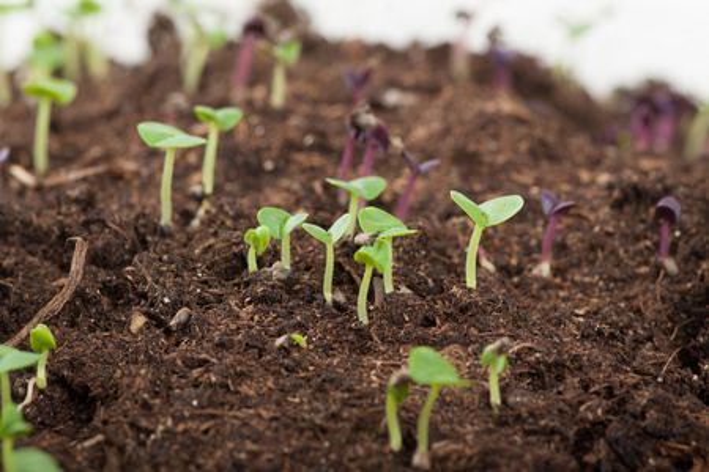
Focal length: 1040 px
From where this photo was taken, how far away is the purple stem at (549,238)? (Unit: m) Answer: 0.25 m.
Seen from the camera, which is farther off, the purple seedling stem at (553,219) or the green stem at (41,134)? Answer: The green stem.
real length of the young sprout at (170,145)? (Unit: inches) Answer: 1 in.
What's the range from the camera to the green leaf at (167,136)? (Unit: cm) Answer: 24 cm.
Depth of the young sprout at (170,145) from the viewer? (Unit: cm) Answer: 23 cm.
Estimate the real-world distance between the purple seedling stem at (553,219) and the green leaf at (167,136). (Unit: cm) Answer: 9 cm.
